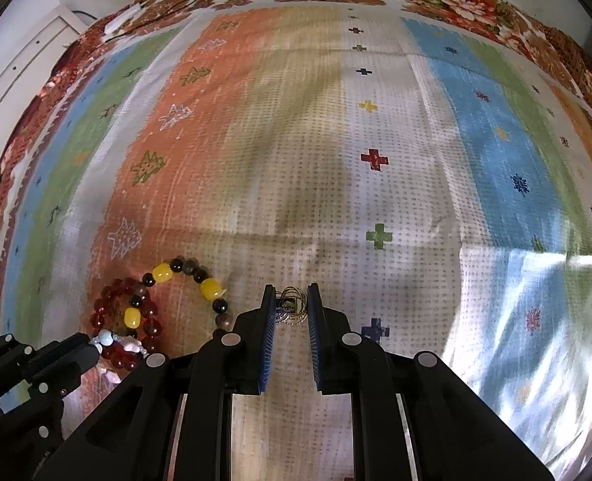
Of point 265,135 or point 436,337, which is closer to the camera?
point 436,337

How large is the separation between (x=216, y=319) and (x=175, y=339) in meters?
0.037

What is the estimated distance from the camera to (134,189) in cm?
17.9

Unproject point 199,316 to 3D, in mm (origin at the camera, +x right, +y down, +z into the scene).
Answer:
(-61, 48, 142)

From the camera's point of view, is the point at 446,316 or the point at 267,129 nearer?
the point at 446,316

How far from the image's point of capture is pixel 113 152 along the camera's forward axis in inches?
7.83

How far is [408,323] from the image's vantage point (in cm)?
12.7

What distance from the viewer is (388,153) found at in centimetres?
16.3

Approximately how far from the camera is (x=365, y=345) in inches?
2.95

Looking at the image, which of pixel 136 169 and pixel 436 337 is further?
pixel 136 169

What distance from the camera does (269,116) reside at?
18.5 cm

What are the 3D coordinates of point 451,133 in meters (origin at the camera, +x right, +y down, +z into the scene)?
(0.133, -0.091, 0.165)

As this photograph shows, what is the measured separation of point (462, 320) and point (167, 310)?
191mm

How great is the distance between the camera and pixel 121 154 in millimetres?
196

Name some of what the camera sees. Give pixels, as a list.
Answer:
- small gold wire ornament [292, 302]

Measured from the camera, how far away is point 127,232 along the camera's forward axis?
166 millimetres

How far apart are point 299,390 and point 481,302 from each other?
0.419ft

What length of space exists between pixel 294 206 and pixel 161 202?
10.6 cm
